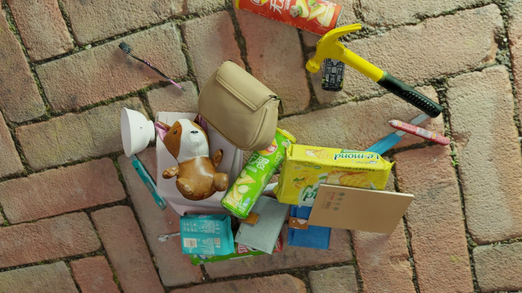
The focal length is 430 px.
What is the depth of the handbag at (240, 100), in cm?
94.7
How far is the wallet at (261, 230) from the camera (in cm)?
103.0
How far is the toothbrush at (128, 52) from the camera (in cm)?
101.9
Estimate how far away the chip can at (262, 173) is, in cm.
98.0
